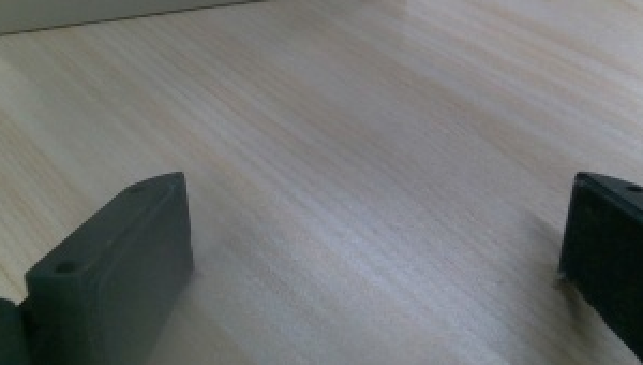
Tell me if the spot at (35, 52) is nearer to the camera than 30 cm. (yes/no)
yes

